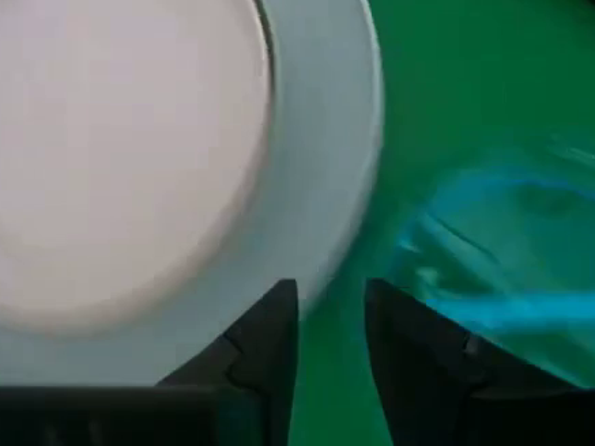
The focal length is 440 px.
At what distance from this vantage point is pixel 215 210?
0.190 metres

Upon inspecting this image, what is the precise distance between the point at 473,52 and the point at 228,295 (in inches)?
6.04

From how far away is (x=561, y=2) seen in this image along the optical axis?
19.7cm

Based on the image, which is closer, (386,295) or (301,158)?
(386,295)

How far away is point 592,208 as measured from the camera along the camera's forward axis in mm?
191

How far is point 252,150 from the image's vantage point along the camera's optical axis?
7.51 inches

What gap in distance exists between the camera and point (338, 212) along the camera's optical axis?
0.593 feet

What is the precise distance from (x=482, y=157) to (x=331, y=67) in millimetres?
78

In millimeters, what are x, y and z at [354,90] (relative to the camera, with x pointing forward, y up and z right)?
(188, 56, 24)

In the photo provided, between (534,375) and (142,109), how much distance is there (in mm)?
187

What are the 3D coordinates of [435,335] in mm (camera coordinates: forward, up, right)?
(75, -19, 23)

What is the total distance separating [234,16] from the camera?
0.649 ft

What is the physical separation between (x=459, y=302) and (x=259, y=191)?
0.329 feet

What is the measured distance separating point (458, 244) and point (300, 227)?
0.071 metres

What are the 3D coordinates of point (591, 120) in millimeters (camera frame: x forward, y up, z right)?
(194, 45, 128)

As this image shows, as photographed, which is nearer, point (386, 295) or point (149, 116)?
point (386, 295)

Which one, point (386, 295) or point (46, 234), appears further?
point (46, 234)

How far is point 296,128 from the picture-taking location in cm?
19.1

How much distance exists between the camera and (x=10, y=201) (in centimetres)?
20.2

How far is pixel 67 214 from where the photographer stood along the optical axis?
7.81 inches
